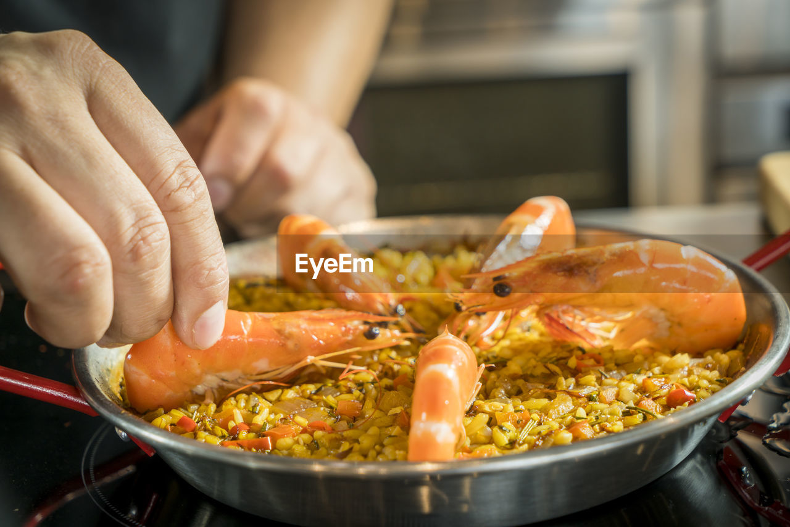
Question: Does the whole shrimp at pixel 623,294 fit in 0.083 m of space side to side?
(A) No (B) Yes
Answer: (B) Yes

